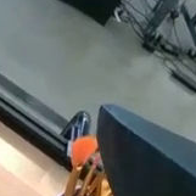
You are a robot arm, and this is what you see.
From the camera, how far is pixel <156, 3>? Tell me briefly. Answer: The z-distance from the camera to pixel <156, 3> is 3207 mm.
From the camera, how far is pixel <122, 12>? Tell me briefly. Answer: The z-distance from the camera to pixel <122, 12> is 2983 mm.
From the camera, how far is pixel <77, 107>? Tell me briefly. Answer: The z-distance from the camera to pixel <77, 107> is 2012 mm.
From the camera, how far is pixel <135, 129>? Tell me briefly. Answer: The z-distance from the camera to pixel <135, 129> is 97 mm.
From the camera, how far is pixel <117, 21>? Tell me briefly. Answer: The z-distance from the camera to pixel <117, 21> is 2980 mm.
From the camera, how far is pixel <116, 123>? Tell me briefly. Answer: The z-distance from the camera to pixel <116, 123> is 105 mm.
